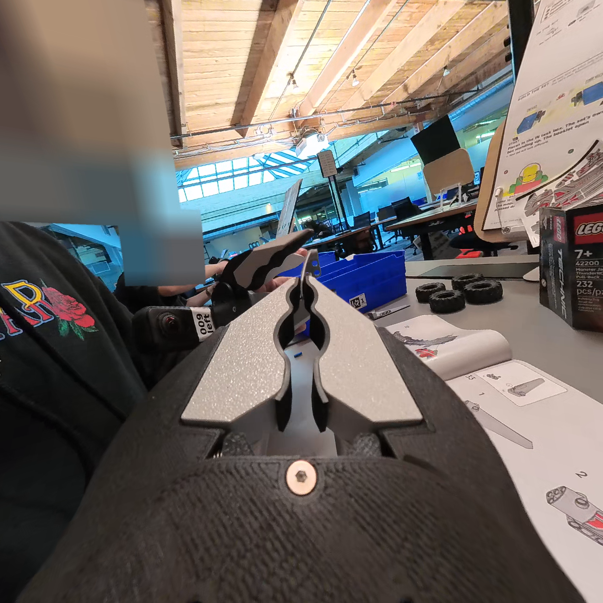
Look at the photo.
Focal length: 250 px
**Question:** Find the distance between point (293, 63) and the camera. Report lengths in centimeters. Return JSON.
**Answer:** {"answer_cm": 381.2}

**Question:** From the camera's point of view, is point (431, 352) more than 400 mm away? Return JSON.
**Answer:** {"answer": false}

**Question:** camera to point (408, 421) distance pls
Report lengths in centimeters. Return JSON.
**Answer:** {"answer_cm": 6.4}

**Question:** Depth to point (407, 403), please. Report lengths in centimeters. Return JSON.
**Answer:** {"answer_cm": 6.8}

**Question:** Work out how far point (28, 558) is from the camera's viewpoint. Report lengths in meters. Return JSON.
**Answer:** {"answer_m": 0.133}

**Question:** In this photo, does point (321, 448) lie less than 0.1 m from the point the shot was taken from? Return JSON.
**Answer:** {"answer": false}

